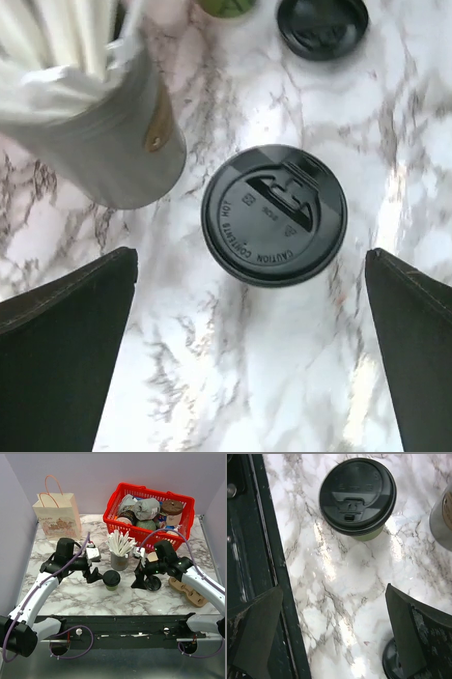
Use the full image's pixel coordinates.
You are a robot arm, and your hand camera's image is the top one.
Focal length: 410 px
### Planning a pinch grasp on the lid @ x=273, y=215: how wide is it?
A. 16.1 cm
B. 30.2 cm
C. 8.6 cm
C. 8.6 cm

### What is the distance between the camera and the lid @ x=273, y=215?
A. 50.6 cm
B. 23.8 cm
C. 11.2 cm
B. 23.8 cm

